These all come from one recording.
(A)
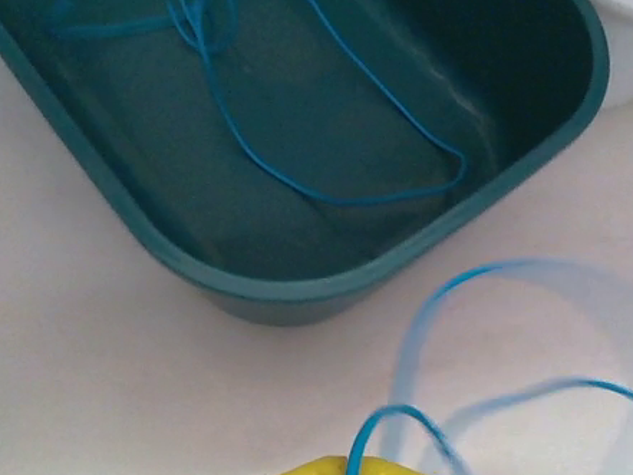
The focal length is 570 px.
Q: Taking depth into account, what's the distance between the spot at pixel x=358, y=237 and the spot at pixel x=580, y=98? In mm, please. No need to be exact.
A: About 89 millimetres.
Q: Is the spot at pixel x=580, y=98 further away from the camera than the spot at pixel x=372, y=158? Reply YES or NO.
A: NO.
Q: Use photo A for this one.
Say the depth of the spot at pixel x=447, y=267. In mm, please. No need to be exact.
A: About 213 millimetres.
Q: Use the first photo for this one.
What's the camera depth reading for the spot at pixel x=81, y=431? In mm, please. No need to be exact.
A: About 182 millimetres.
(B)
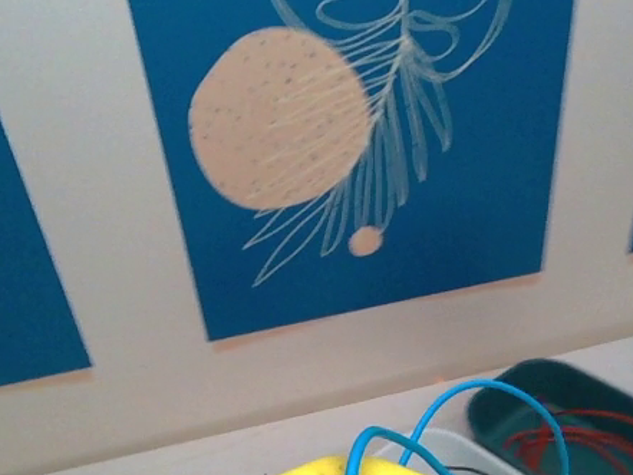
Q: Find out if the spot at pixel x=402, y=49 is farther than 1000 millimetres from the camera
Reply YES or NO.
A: NO.
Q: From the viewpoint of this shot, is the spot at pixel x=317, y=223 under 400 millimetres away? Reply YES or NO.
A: NO.
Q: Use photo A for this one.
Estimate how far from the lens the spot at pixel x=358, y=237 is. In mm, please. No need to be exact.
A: About 214 millimetres.
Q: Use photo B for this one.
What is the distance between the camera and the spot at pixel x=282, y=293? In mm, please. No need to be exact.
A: About 623 millimetres.
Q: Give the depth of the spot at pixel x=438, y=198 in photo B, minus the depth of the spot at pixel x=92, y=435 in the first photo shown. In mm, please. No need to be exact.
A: 435 millimetres.
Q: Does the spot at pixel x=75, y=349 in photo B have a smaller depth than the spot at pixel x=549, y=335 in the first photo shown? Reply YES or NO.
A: NO.
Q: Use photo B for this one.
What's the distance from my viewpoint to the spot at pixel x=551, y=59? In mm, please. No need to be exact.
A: About 577 millimetres.
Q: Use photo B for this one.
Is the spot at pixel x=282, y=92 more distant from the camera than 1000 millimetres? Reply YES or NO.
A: NO.
